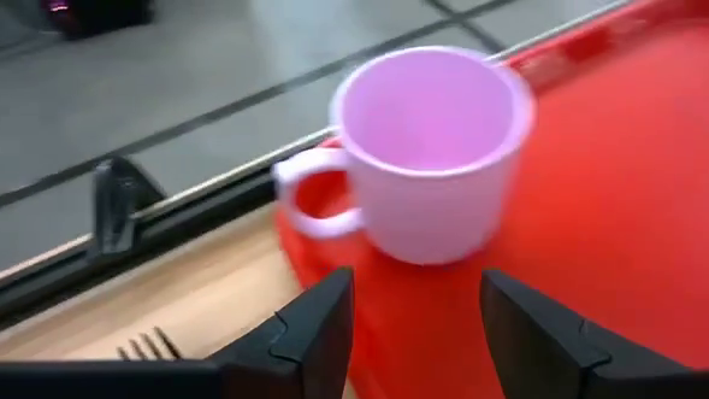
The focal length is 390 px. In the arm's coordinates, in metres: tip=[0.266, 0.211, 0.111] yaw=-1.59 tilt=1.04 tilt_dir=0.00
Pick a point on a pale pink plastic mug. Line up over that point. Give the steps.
Pale pink plastic mug: at (435, 107)
Going straight down, the gripper lands at: (418, 397)
Offset right in the image ≈ 0.016 m
Offset up in the image ≈ 0.130 m
Image right, in the arm's axes = (cos(yaw), sin(yaw)) = (cos(-1.59), sin(-1.59)) = (-0.019, -1.000)
Image up, in the arm's axes = (-sin(yaw), cos(yaw)) = (1.000, -0.019)
Move = offset right × image right + offset up × image up = 0.016 × (-0.019, -1.000) + 0.130 × (1.000, -0.019) = (0.130, -0.018) m
Goal = tip + move = (0.266, 0.211) + (0.130, -0.018) = (0.396, 0.193) m
Distance to move = √(0.130² + (-0.018)²) = 0.131 m
Lined up to begin with (within 0.02 m)? 0.131 ≥ 0.02, so no
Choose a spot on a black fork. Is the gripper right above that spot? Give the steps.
Black fork: at (137, 350)
Going straight down, the gripper lands at: (418, 397)
Offset right in the image ≈ -0.157 m
Offset up in the image ≈ 0.028 m
Image right, in the arm's axes = (cos(yaw), sin(yaw)) = (cos(-1.59), sin(-1.59)) = (-0.019, -1.000)
Image up, in the arm's axes = (-sin(yaw), cos(yaw)) = (1.000, -0.019)
Move = offset right × image right + offset up × image up = -0.157 × (-0.019, -1.000) + 0.028 × (1.000, -0.019) = (0.031, 0.156) m
Goal = tip + move = (0.266, 0.211) + (0.031, 0.156) = (0.297, 0.367) m
Distance to move = √(0.031² + 0.156²) = 0.159 m
Lined up (within 0.02 m)? 0.159 ≥ 0.02, so no
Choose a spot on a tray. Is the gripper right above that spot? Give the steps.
Tray: at (634, 234)
Going straight down, the gripper lands at: (418, 397)
Offset right in the image ≈ 0.137 m
Offset up in the image ≈ 0.089 m
Image right, in the arm's axes = (cos(yaw), sin(yaw)) = (cos(-1.59), sin(-1.59)) = (-0.019, -1.000)
Image up, in the arm's axes = (-sin(yaw), cos(yaw)) = (1.000, -0.019)
Move = offset right × image right + offset up × image up = 0.137 × (-0.019, -1.000) + 0.089 × (1.000, -0.019) = (0.086, -0.139) m
Goal = tip + move = (0.266, 0.211) + (0.086, -0.139) = (0.352, 0.072) m
Distance to move = √(0.086² + (-0.139)²) = 0.163 m
Lined up (within 0.02 m)? 0.163 ≥ 0.02, so no
